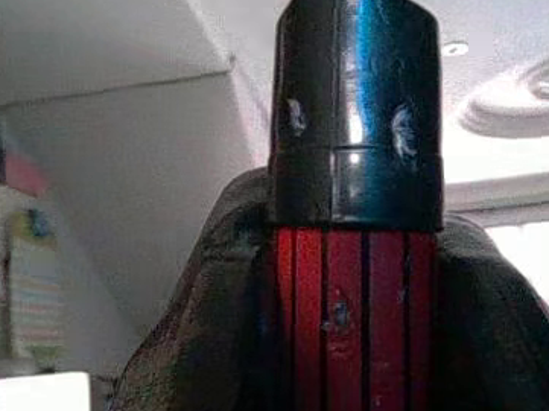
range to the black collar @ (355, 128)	7cm.
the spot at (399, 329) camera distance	7cm.
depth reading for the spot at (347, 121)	7cm.
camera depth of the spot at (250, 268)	7cm.
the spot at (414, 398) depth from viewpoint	7cm.
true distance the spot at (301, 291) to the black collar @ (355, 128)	2cm.
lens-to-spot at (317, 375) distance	7cm.
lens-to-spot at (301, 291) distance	7cm.
